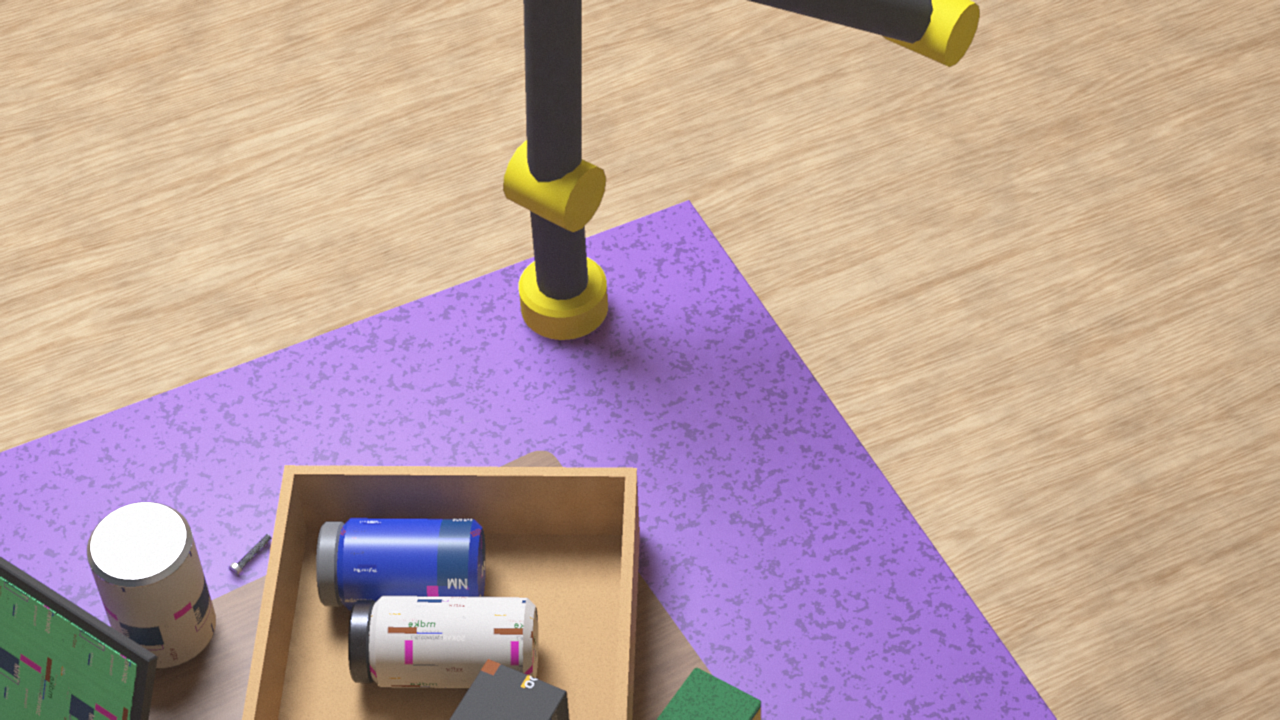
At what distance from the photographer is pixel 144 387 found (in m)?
2.766

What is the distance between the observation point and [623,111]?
3.053m

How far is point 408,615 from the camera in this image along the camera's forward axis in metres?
1.649

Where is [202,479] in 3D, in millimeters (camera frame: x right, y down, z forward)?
(-339, 93, 1821)

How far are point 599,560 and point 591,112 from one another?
1382 millimetres

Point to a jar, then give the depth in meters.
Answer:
[399, 559], 1.683 meters

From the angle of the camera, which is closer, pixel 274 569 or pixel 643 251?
pixel 274 569

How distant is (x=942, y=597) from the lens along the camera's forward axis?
5.669 ft

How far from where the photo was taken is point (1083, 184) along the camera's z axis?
9.648 feet

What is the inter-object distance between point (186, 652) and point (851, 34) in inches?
66.65

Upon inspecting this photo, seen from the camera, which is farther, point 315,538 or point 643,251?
point 643,251

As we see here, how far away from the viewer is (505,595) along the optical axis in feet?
5.696

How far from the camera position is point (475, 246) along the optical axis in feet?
9.518

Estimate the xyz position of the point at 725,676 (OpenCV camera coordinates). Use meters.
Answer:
(0.061, 0.228, 1.688)

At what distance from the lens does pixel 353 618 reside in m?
1.652

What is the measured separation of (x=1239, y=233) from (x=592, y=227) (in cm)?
79.5

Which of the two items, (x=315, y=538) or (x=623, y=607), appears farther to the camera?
(x=315, y=538)

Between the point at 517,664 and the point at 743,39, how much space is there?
1.645m

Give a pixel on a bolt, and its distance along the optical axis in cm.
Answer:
(248, 556), 176.1 cm
